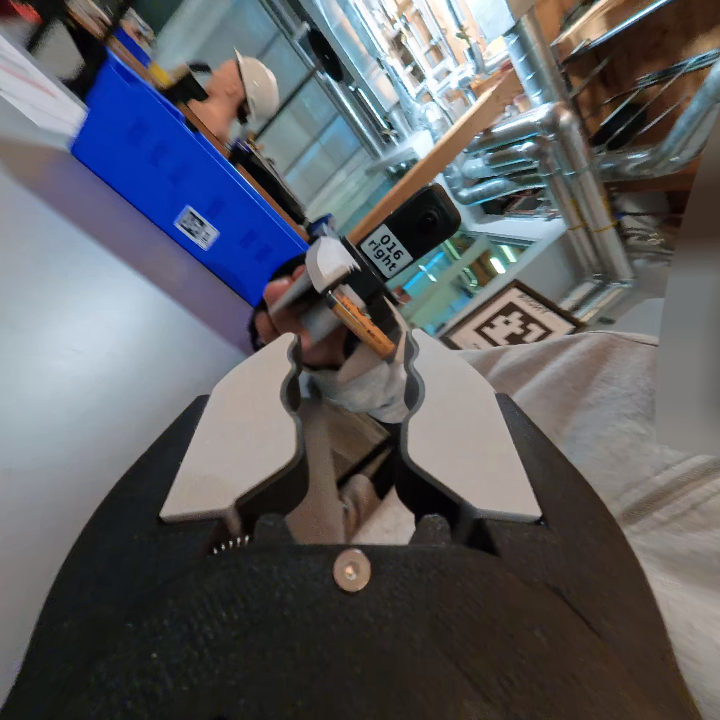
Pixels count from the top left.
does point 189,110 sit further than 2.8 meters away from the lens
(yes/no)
No.

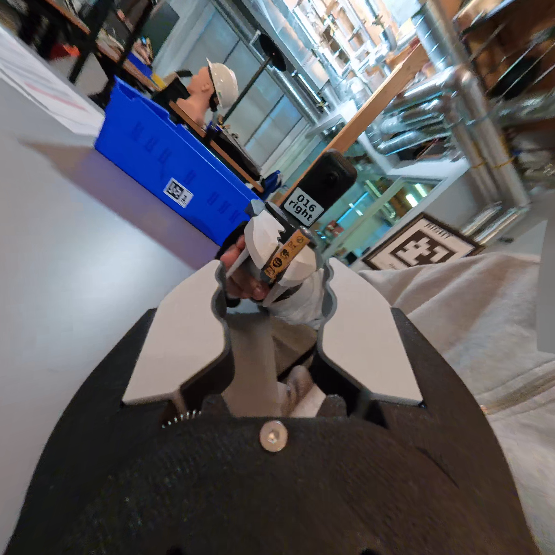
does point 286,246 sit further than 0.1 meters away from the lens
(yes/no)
Yes.

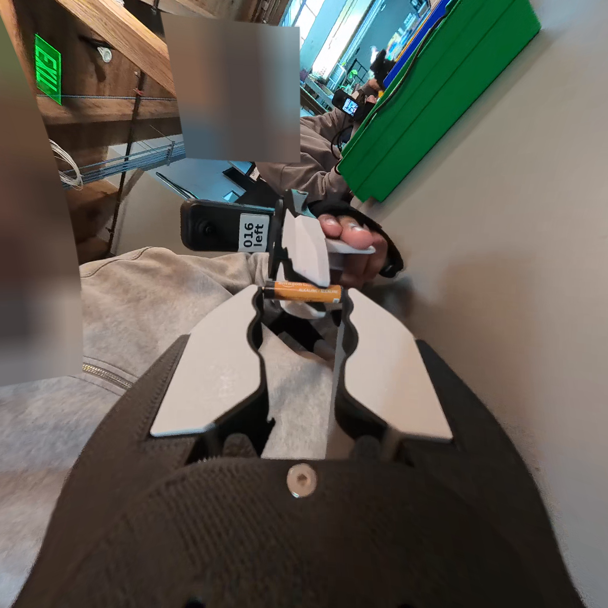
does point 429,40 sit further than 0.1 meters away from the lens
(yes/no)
Yes.

